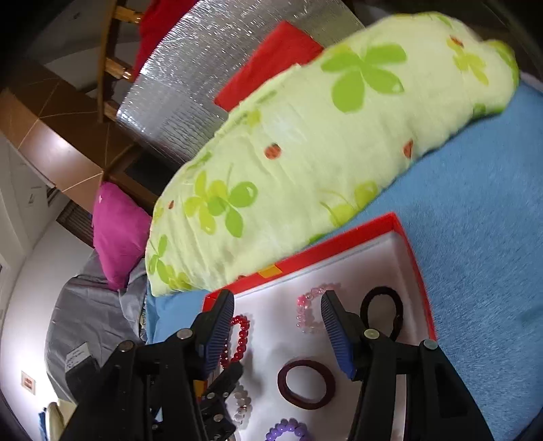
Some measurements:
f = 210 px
Camera distance of point (398, 254)? Answer: 14.3 cm
How far off is point (235, 356) from whoever took this picture? Answer: 21.0 cm
Depth ordering question: point (126, 266) in front of point (261, 144) relative to the camera? Answer yes or no. Answer: No
At what distance from the camera does point (421, 91) appear? Answer: 11.5 cm
